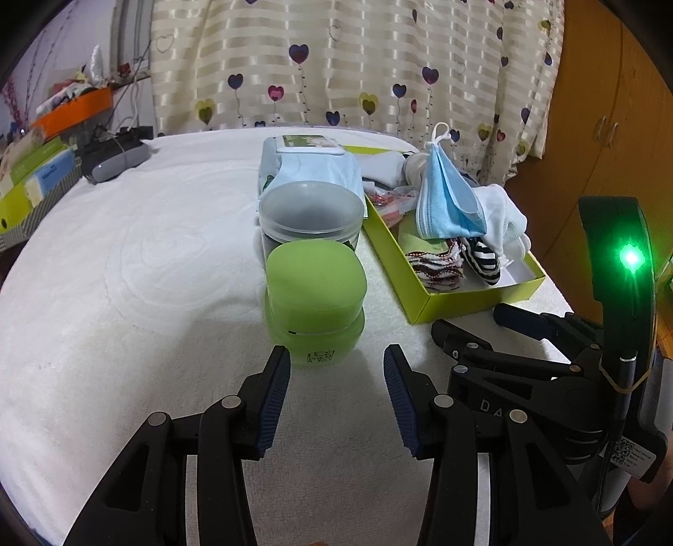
<question>need distance point [237, 438] to the white tabletop seen at [126, 273]</question>
<answer>20.2 cm</answer>
<question>How far apart, point to point, are the wipes pack seen at [311, 168] and point [274, 211]?</question>
<answer>7.4 cm</answer>
<question>What's the camera depth reading for the green jar seen at [316, 303]?</question>
<answer>11.2 cm</answer>
<question>I'm wondering how far point [447, 337] is from the green jar seen at [316, 303].</question>
<answer>9.5 cm</answer>
<question>Camera distance of the wipes pack seen at [311, 168]?</question>
<answer>20.6 cm</answer>
<question>Taking depth into account, what's the distance between point [391, 244] and point [385, 182]?</question>
<answer>9.5 cm</answer>
<question>Can you estimate how far point [321, 479] is from point [313, 275]?</question>
<answer>10.5 cm</answer>
